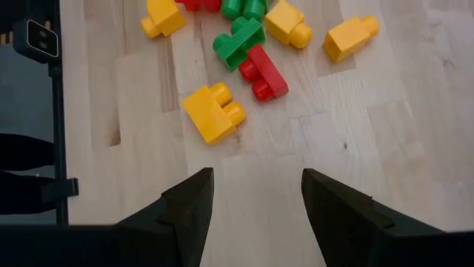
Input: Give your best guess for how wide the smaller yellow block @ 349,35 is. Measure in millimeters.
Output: approx. 37 millimeters
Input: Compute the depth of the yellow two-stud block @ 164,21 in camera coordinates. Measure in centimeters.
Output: approx. 32 centimeters
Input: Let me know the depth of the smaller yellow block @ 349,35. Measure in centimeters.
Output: approx. 27 centimeters
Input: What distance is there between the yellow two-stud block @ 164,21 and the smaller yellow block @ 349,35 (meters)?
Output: approx. 0.24 meters
